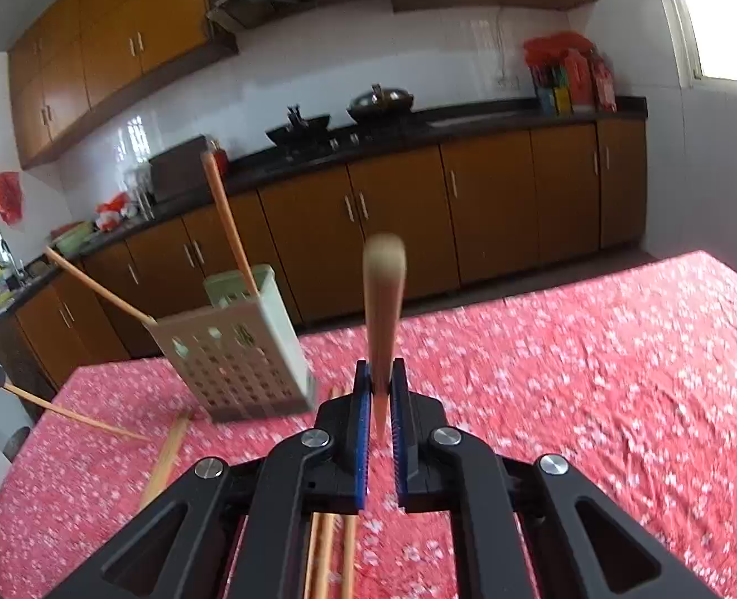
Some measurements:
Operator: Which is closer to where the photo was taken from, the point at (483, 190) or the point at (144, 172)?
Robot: The point at (483, 190).
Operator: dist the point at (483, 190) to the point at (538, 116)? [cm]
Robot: 47 cm.
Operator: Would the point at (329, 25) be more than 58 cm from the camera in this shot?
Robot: Yes.
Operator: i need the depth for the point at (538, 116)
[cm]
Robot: 127 cm.
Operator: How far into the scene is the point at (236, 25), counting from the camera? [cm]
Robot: 125 cm.
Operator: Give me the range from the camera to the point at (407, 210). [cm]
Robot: 137 cm.
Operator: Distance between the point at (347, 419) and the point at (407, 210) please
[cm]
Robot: 135 cm.
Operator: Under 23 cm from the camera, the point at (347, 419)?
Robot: Yes.
